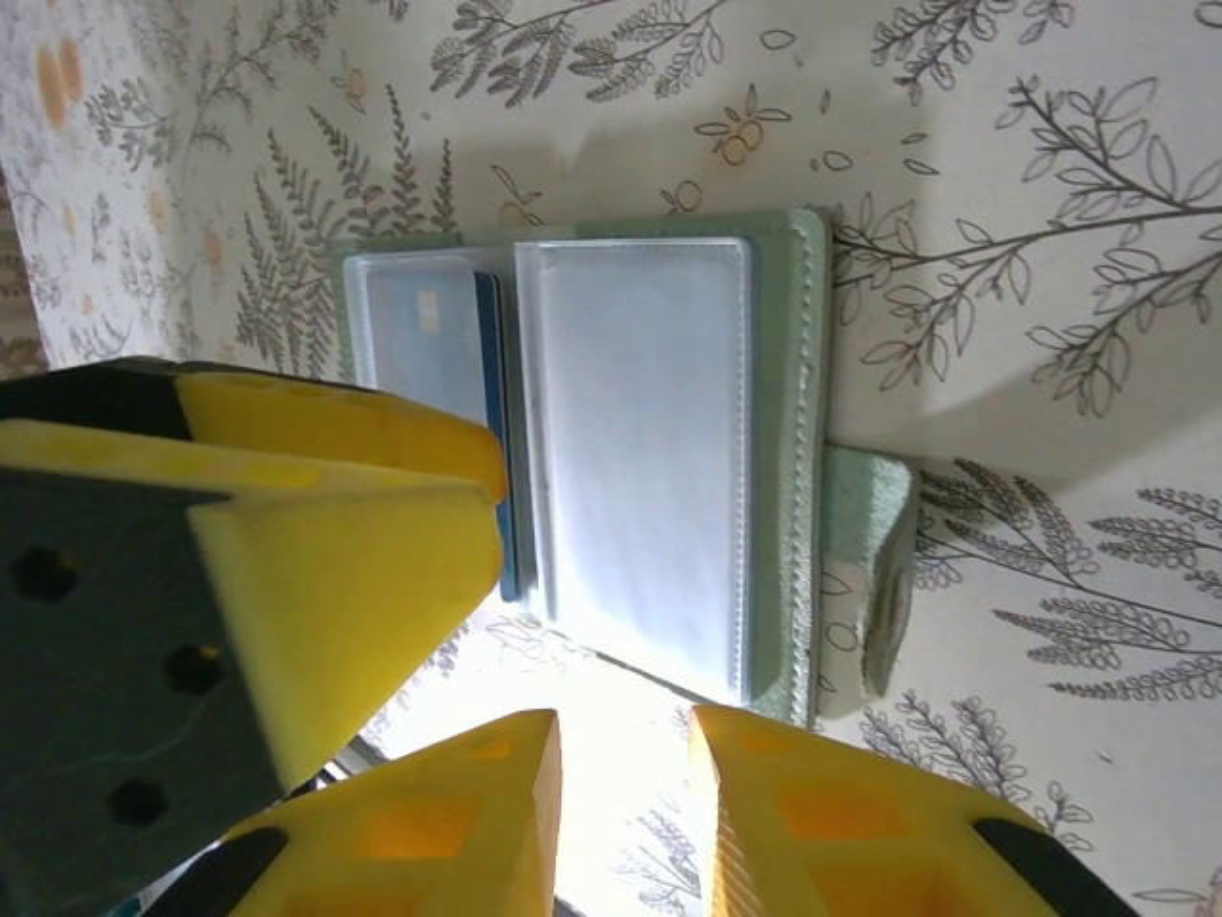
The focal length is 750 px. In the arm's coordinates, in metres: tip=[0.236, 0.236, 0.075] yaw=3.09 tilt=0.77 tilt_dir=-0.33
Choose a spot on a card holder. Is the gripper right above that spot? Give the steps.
Card holder: at (671, 478)
Spot straight below the gripper: (856, 583)
Offset right in the image ~ -0.037 m
Offset up in the image ~ 0.015 m
Image right, in the arm's axes = (cos(yaw), sin(yaw)) = (cos(3.09), sin(3.09)) = (-0.999, 0.052)
Image up, in the arm's axes = (-sin(yaw), cos(yaw)) = (-0.052, -0.999)
Move = offset right * image right + offset up * image up = -0.037 * (-0.999, 0.052) + 0.015 * (-0.052, -0.999) = (0.036, -0.017) m
Target = tip + move = (0.236, 0.236) + (0.036, -0.017) = (0.272, 0.219) m
Length of the move = sqrt(0.036**2 + (-0.017)**2) = 0.040 m
Lined up (within 0.02 m)? 0.040 >= 0.02, so no
